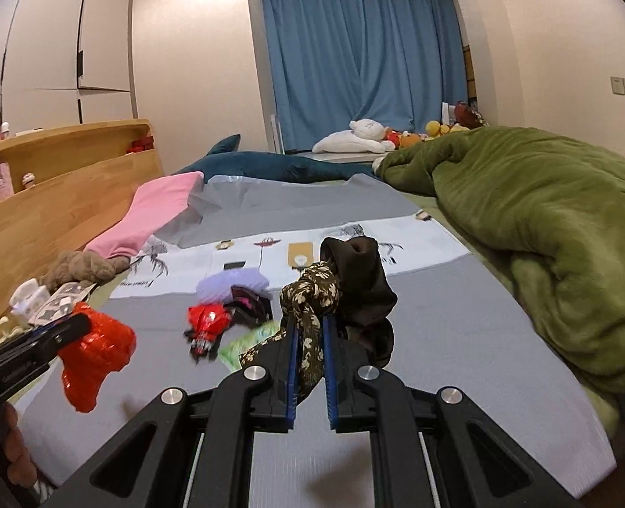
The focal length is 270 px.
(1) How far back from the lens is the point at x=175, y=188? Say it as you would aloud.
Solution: one hundred seven centimetres
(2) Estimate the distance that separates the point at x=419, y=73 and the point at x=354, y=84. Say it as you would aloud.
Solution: fifty-three centimetres
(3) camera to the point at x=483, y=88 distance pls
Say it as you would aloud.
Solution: one hundred twenty-seven centimetres
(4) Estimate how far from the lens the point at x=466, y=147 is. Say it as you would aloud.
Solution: seventy-five centimetres
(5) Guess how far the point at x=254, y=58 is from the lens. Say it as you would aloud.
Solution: one hundred fifteen centimetres
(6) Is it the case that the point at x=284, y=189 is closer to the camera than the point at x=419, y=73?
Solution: yes
